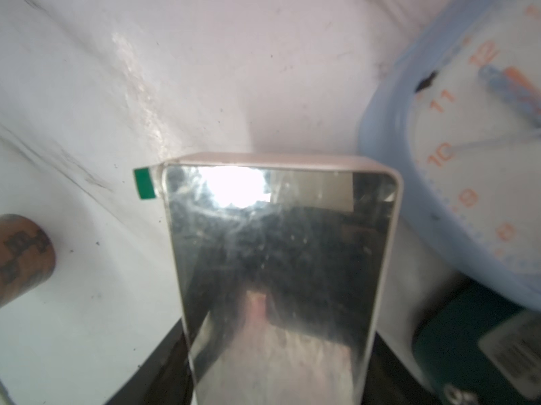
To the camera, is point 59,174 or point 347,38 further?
point 59,174

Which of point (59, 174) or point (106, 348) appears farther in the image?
point (106, 348)

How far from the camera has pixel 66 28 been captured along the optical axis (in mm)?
92

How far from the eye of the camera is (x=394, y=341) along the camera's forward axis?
0.419ft

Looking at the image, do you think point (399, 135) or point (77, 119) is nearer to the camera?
point (399, 135)

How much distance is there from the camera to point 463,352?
93 millimetres

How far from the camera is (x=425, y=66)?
0.216ft

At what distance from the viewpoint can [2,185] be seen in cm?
11.2

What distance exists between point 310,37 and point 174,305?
0.137 meters

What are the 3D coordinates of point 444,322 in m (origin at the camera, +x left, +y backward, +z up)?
(-0.078, -0.104, -0.050)

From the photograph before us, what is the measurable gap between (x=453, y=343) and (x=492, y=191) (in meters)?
0.064

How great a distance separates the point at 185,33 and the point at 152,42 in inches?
0.57

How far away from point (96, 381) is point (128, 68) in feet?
0.550

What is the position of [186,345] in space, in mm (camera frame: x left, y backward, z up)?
(29, -81, -46)

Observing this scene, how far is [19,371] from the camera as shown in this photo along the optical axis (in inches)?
5.58

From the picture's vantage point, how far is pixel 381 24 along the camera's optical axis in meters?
0.087

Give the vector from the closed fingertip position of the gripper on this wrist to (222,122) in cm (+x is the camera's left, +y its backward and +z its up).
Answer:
(2.2, -0.2, 8.0)

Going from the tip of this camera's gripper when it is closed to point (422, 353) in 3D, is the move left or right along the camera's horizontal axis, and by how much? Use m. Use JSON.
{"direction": "right", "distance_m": 0.070}

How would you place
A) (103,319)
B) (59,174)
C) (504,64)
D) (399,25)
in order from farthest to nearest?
(103,319) > (59,174) > (399,25) > (504,64)

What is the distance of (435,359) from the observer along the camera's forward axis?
0.332 feet

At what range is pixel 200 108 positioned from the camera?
0.321ft

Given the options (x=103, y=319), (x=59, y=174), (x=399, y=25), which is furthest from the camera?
(x=103, y=319)

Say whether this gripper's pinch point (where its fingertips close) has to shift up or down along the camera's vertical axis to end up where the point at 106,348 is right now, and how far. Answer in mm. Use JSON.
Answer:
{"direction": "down", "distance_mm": 32}

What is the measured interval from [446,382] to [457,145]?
0.088m

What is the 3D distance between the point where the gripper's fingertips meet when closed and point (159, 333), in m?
0.075

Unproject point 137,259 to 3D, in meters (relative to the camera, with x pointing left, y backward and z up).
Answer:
(0.069, -0.118, -0.027)

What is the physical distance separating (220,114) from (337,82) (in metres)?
0.051
